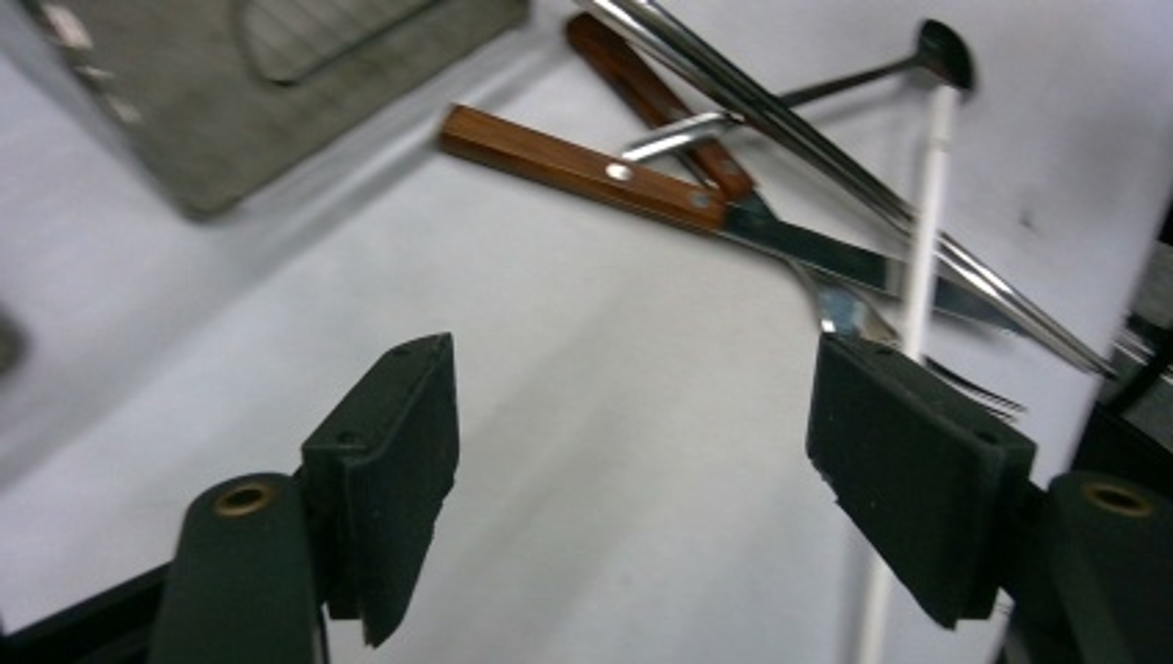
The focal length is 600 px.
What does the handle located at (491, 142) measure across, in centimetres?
Roughly 1.5 centimetres.
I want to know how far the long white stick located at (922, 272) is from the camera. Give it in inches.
Roughly 7.7 inches.
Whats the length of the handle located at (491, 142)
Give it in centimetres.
Roughly 9.5 centimetres.
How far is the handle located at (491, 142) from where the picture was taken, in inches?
Roughly 7.6 inches.
